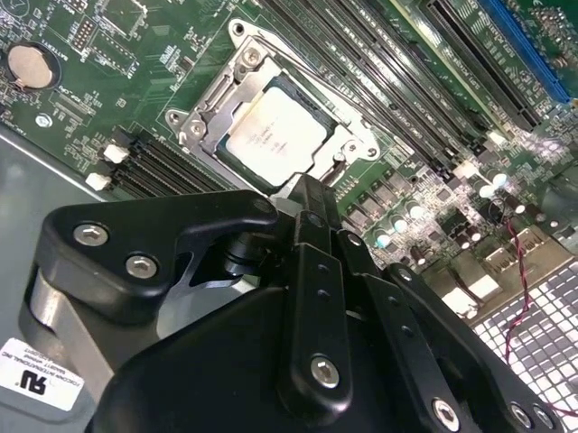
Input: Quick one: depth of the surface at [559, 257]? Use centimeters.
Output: 20.3 centimeters
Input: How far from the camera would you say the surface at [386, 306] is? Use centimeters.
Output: 9.0 centimeters
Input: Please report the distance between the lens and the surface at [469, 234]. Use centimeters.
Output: 22.1 centimeters
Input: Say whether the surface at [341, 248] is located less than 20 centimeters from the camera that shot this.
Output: yes
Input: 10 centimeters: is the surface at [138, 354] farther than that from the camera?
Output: no
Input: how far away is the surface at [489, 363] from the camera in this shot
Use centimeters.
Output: 8.8 centimeters
